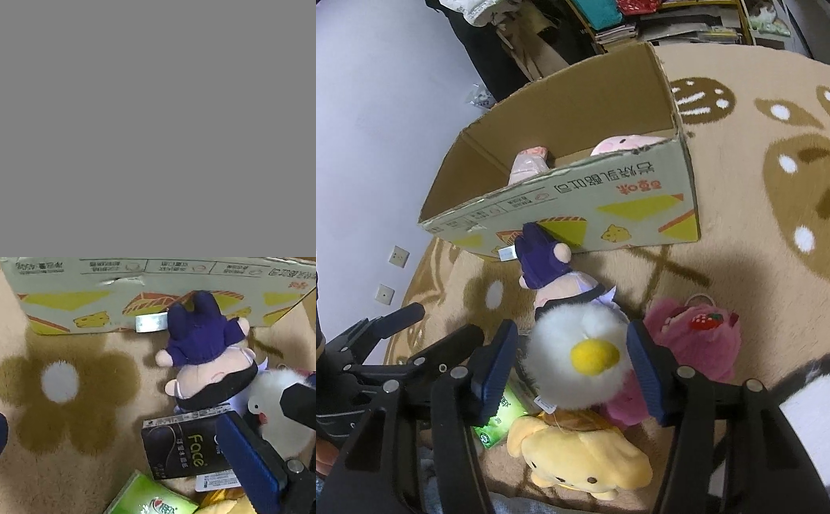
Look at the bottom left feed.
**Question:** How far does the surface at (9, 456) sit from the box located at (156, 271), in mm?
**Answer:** about 165 mm

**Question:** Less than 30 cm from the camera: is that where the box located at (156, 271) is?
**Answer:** yes

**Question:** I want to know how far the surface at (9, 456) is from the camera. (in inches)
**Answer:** about 6.3 in

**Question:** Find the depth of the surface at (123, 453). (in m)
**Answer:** about 0.183 m

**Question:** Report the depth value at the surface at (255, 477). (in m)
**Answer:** about 0.083 m

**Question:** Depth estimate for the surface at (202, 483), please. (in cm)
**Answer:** about 17.4 cm

